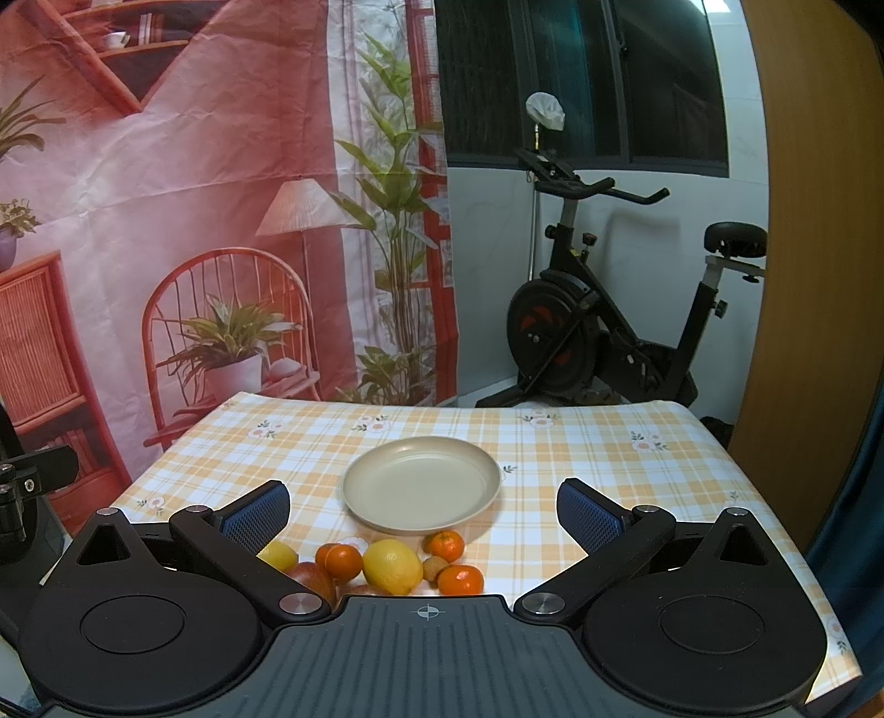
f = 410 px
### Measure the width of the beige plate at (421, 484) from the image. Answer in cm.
19.6 centimetres

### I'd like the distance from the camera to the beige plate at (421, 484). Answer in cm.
52.6 centimetres

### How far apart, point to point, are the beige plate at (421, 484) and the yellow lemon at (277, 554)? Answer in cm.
21.7 centimetres

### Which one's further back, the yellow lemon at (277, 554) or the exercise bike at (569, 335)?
the exercise bike

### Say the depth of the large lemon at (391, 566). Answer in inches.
13.8 inches

